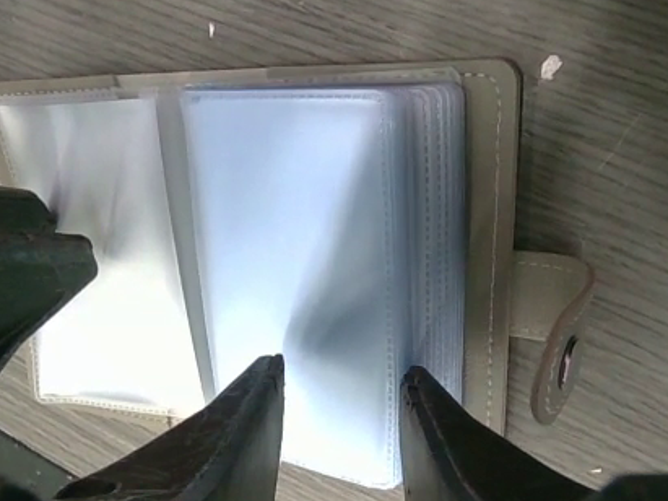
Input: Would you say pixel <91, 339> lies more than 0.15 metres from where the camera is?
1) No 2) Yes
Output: 2
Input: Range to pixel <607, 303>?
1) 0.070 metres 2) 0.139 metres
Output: 2
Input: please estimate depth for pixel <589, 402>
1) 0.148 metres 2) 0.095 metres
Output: 1
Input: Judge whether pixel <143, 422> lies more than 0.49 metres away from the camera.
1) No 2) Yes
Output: 1
